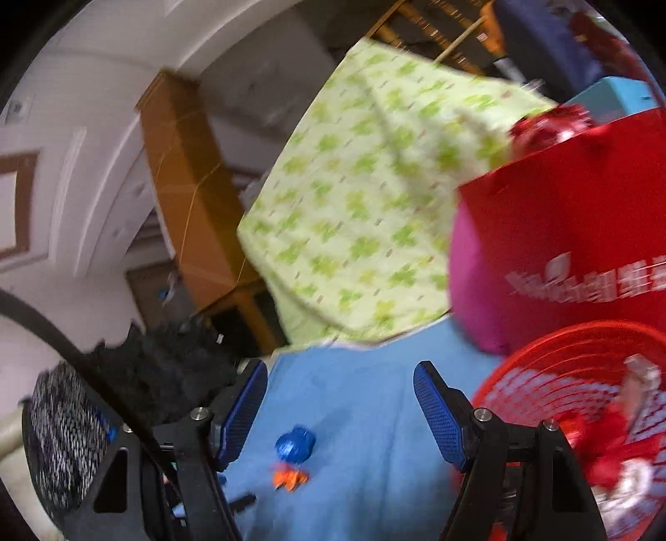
In this picture, how far from the camera is the spot at pixel <462, 386> (metres)?
Answer:
Roughly 0.436 metres
In this picture, how far from the camera is the spot at pixel <533, 278> (metres)?
Answer:
Roughly 0.269 metres
In this picture, how far from the camera is the spot at pixel <418, 340> (metres)?
Answer:
Roughly 0.750 metres
